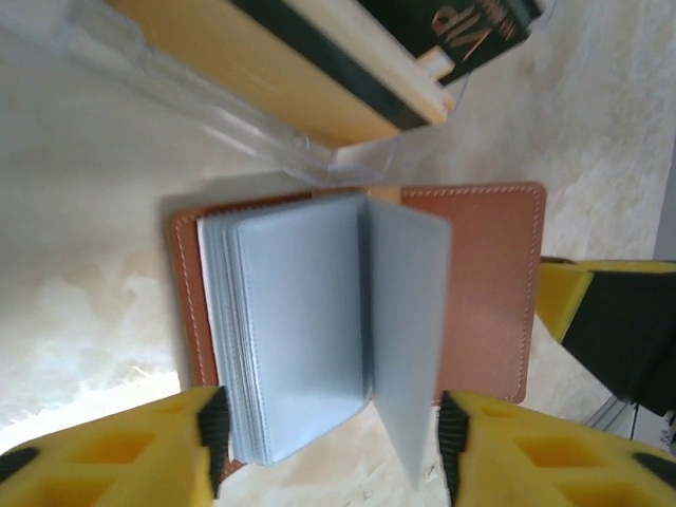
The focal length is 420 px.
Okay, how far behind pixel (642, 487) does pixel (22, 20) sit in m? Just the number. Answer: 0.047
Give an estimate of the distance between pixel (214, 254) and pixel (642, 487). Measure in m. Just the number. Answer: 0.118
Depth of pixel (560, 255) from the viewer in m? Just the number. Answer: 0.342
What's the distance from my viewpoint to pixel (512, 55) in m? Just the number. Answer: 0.244
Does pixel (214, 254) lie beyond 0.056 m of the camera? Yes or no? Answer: yes
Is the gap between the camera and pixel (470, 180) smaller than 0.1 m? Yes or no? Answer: no
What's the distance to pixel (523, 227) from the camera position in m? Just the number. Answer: 0.170
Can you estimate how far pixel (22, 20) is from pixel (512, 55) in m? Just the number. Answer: 0.240
